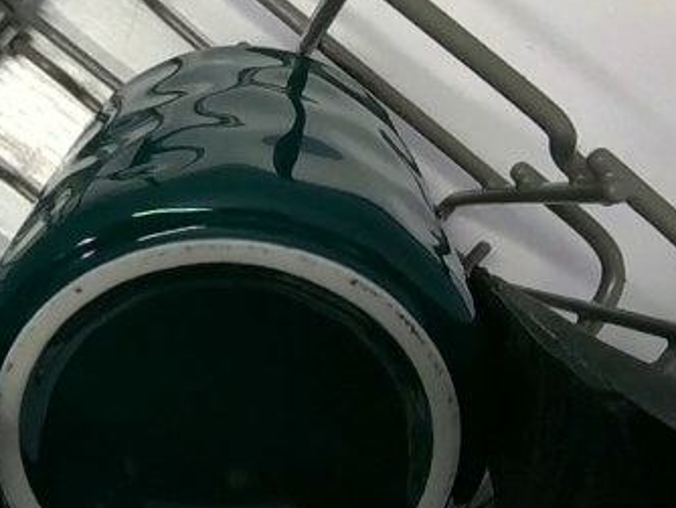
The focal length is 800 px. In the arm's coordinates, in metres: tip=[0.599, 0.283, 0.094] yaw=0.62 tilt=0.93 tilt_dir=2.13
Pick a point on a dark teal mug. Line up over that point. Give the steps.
Dark teal mug: at (225, 357)
Spot straight below the gripper: (232, 290)
Gap right in the image ~ -0.002 m
Gap up in the image ~ -0.006 m
Image right, in the arm's axes = (cos(yaw), sin(yaw)) = (cos(0.62), sin(0.62)) = (0.814, 0.581)
Image up, in the arm's axes = (-sin(yaw), cos(yaw)) = (-0.581, 0.814)
Move = gap right * image right + gap up * image up = -0.002 * (0.814, 0.581) + (-0.006) * (-0.581, 0.814) = (0.002, -0.006) m
Goal = tip + move = (0.599, 0.283) + (0.002, -0.006) = (0.601, 0.277) m
Length of the move = sqrt(0.002**2 + (-0.006)**2) = 0.006 m
Lined up before the move (within 0.02 m)? 0.006 < 0.02, so yes
